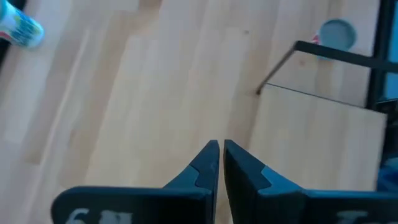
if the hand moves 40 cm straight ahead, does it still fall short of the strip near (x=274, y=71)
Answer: No.
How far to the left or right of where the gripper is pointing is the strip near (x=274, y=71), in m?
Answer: 0.089 m to the right.
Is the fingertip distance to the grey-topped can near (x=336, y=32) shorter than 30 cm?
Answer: No.
